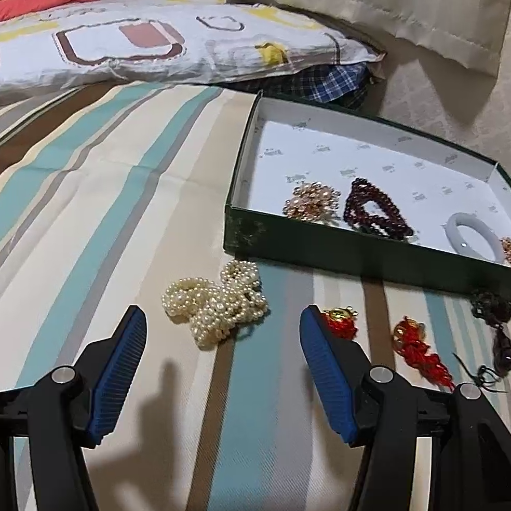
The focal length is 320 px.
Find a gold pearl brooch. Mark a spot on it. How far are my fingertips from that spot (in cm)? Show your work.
Where the fingertips would meet: at (223, 316), depth ≈ 13.1 cm
Gold pearl brooch: at (213, 309), depth ≈ 15.4 cm
Ahead = object depth - fingertip depth = 15.4 - 13.1 = 2.3 cm
Right of the fingertips ≈ -0.5 cm
Down from the fingertips ≈ 0.3 cm
Total distance = sqrt(ahead^2 + right^2 + down^2) = sqrt(2.3^2 + (-0.5)^2 + 0.3^2) = 2.4 cm
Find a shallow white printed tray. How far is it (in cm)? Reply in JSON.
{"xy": [294, 145], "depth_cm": 31.2}
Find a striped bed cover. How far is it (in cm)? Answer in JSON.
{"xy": [61, 210], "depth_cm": 21.1}
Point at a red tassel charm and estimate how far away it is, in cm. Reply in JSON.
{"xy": [409, 334], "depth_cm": 15.3}
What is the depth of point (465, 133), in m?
0.732
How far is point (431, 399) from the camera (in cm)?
6.6
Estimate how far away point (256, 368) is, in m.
0.146
